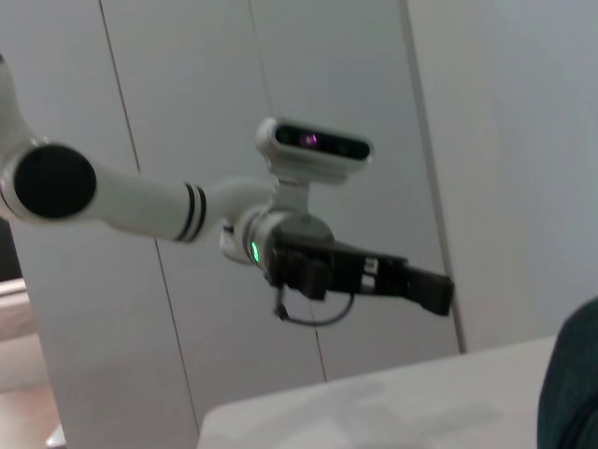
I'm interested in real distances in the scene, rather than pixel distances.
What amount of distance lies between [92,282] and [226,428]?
1017 mm

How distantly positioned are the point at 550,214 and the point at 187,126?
3.133 feet

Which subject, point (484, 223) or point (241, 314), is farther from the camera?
point (241, 314)

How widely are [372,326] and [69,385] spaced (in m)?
0.835

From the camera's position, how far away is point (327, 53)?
1445mm

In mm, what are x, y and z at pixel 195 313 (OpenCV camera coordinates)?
(-296, 236, 1533)

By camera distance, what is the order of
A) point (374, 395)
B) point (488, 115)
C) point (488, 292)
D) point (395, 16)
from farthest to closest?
point (395, 16), point (488, 292), point (488, 115), point (374, 395)

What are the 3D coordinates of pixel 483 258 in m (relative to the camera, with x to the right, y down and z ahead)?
(0.375, 0.067, 1.194)

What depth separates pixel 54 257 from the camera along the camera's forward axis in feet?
4.961

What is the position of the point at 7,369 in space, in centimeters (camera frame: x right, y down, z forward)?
(-135.6, 64.9, 260.4)

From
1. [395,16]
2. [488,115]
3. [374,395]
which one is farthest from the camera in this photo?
[395,16]

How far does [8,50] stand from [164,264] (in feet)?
2.281

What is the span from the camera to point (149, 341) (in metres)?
1.538

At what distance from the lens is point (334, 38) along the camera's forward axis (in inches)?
56.71

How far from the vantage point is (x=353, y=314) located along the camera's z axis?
1.507 metres

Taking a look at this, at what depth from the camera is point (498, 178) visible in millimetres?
1036

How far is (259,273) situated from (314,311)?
0.180 meters

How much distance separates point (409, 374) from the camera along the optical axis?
0.678 m

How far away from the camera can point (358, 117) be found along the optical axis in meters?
1.453

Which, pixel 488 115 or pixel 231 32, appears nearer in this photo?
pixel 488 115

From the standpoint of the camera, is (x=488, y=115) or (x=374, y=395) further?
(x=488, y=115)

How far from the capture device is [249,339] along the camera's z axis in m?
1.529

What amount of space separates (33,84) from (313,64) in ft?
2.442
